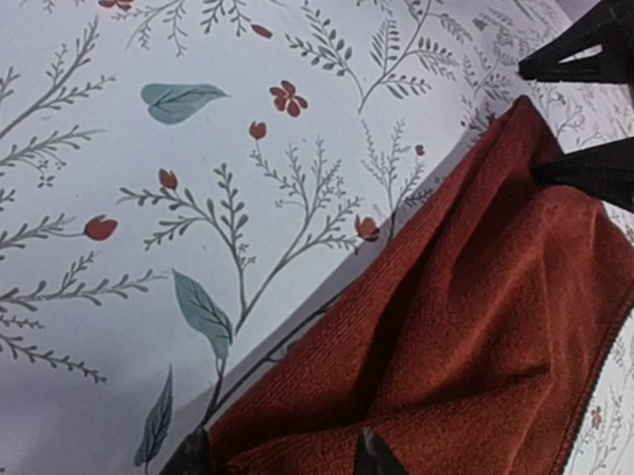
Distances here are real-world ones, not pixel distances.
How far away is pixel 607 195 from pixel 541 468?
16.0cm

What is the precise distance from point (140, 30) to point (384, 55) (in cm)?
12.5

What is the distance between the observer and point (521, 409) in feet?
0.480

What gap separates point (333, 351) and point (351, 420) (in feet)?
0.072

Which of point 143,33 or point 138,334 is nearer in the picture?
point 138,334

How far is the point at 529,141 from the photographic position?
0.245 metres

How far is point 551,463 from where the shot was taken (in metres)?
0.167

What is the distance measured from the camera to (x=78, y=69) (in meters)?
0.138

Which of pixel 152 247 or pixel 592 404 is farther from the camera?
pixel 592 404

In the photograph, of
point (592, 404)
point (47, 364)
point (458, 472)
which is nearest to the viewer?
point (47, 364)

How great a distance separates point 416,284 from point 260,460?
0.278ft

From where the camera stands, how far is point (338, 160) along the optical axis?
183 millimetres

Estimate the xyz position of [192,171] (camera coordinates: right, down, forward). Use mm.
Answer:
(-41, -21, 148)

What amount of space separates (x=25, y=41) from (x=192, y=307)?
109 millimetres

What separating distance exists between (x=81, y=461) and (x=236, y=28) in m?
0.170

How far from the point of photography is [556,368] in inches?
7.50

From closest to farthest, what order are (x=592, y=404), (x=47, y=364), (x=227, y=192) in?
(x=47, y=364)
(x=227, y=192)
(x=592, y=404)

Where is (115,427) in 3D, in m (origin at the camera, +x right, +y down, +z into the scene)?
(-0.052, 0.051, 0.109)

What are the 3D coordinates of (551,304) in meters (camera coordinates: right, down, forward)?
(0.111, 0.032, 0.201)

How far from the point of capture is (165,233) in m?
0.136

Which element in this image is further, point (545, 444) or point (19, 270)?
point (545, 444)

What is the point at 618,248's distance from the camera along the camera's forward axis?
0.252m

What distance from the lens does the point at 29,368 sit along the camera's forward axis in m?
0.102
